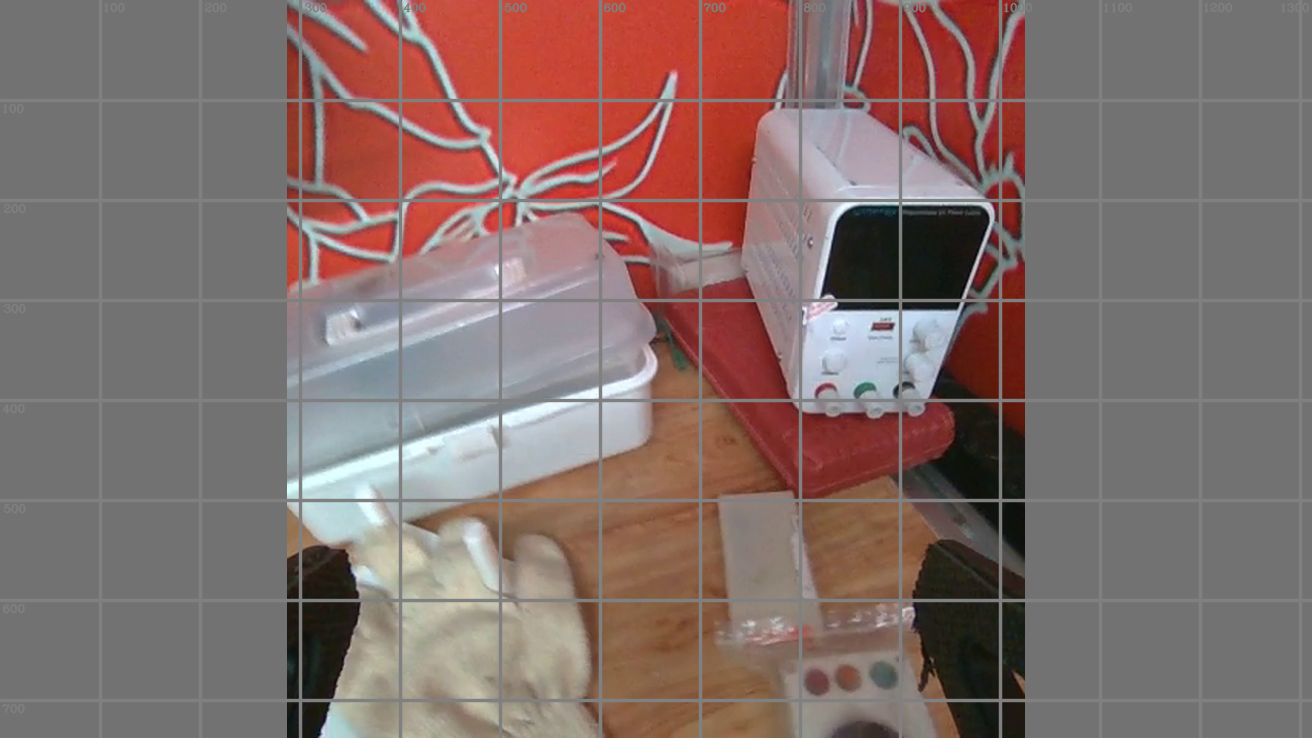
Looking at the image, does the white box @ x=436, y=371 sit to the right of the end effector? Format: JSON {"result": false}
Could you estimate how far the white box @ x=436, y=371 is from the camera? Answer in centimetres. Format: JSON {"result_cm": 36.1}
